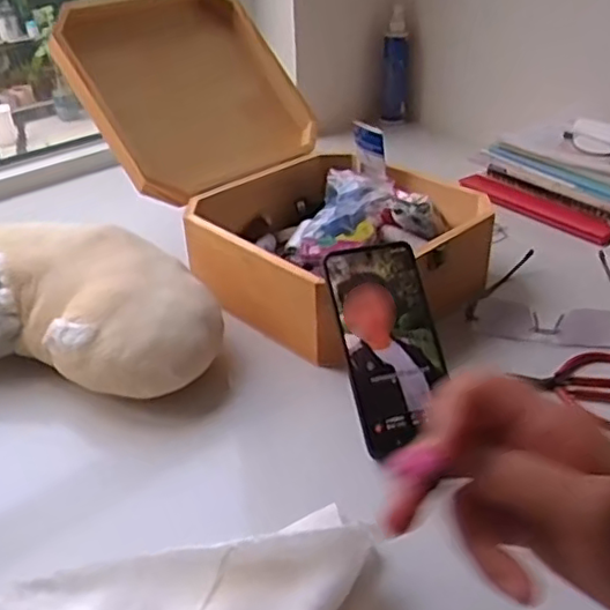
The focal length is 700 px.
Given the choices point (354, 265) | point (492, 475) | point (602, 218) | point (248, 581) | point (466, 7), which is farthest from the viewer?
point (466, 7)

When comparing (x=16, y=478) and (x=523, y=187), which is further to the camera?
(x=523, y=187)

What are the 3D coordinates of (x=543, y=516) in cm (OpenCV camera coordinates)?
(9.1, 8.1, 26.2)

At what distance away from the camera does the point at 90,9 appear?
747 millimetres

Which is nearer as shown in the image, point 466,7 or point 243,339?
point 243,339

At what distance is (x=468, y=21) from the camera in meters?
1.022

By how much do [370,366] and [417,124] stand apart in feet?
2.560

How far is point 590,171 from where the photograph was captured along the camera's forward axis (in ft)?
2.700

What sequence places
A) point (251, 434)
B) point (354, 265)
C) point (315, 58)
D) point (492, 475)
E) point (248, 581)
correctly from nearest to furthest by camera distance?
point (492, 475) < point (248, 581) < point (354, 265) < point (251, 434) < point (315, 58)

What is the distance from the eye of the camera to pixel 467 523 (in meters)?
0.276

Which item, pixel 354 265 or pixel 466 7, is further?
pixel 466 7

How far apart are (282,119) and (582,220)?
0.376 meters

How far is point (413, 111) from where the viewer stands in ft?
3.955

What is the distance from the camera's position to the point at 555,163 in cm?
85.8

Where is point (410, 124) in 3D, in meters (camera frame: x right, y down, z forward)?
(0.184, -0.314, 1.215)

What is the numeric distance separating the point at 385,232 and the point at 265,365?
225 mm

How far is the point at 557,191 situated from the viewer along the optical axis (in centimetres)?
84.6

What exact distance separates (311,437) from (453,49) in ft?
2.388

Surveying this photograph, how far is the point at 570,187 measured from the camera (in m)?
0.838

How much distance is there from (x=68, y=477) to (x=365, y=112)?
2.683 feet

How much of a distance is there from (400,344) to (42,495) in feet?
1.063

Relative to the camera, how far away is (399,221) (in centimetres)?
73.2

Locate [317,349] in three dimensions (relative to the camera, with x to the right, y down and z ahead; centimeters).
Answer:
(1.1, 3.8, 60.1)
